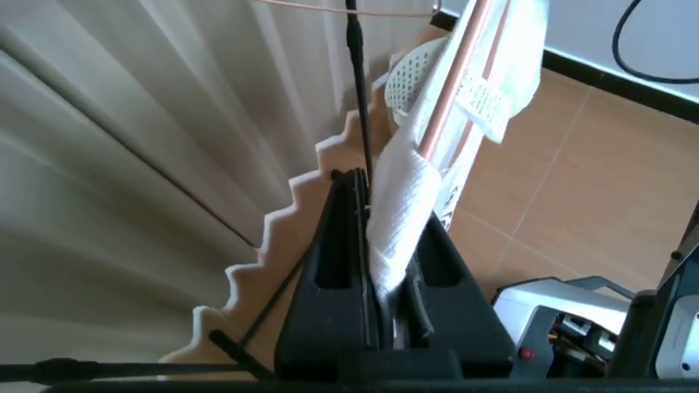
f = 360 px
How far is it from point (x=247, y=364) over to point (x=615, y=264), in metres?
1.33 m.

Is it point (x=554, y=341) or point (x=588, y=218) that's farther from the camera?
Point (x=588, y=218).

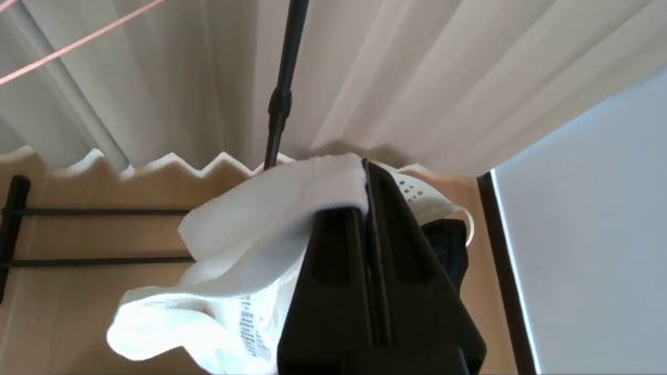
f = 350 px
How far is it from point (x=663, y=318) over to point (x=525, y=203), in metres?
0.61 m.

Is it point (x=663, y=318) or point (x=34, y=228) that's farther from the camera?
Point (x=34, y=228).

